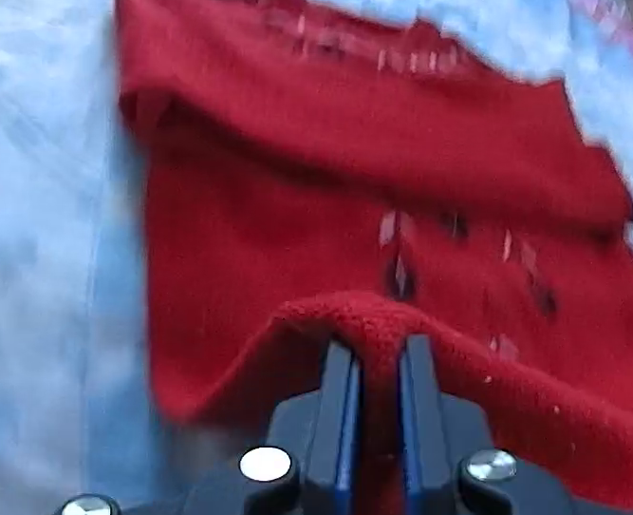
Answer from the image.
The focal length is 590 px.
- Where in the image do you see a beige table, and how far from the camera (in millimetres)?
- I can't answer that: there isn't a beige table in the photo.
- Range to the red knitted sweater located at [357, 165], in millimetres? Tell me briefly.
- The red knitted sweater located at [357, 165] sits about 301 mm away.
